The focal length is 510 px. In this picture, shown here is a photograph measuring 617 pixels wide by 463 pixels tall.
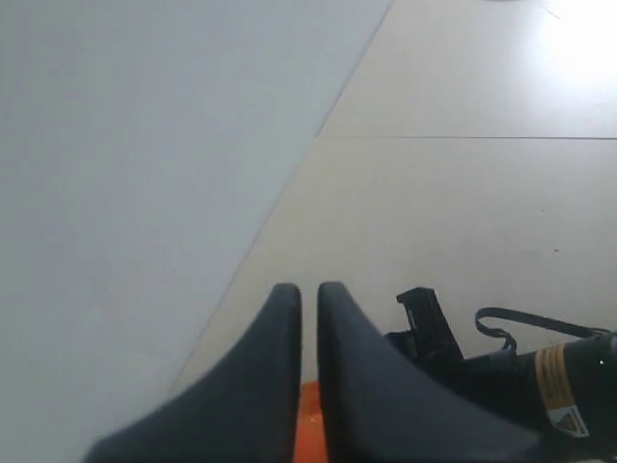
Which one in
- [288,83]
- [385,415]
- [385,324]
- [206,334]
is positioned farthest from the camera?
[288,83]

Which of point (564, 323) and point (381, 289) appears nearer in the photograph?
point (564, 323)

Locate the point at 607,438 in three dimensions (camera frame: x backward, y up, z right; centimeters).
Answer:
(-25.6, -10.0, 14.4)

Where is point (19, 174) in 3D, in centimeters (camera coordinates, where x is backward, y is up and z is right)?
(-39.3, 4.4, -22.2)

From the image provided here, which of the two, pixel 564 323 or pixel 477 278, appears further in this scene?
pixel 477 278

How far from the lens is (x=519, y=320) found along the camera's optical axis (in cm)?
53.7

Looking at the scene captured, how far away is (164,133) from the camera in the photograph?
1.749 ft

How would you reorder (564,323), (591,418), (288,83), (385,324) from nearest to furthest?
1. (591,418)
2. (564,323)
3. (385,324)
4. (288,83)

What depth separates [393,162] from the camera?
76.5 cm

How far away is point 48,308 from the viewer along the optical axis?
0.431 metres

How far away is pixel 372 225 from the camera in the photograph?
685 mm

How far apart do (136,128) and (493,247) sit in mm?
419

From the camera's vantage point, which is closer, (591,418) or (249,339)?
(249,339)

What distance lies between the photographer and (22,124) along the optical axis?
1.281ft

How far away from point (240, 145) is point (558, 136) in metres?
0.436

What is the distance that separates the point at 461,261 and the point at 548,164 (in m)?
0.194

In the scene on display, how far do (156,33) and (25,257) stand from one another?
0.249 m

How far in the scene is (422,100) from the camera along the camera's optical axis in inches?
33.58

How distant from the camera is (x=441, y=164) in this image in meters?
0.732

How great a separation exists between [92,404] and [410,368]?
48.1cm

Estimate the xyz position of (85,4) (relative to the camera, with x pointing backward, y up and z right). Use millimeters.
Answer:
(-426, 192, -188)

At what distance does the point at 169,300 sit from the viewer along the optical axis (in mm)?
573

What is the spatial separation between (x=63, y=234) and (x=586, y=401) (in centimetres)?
39.5
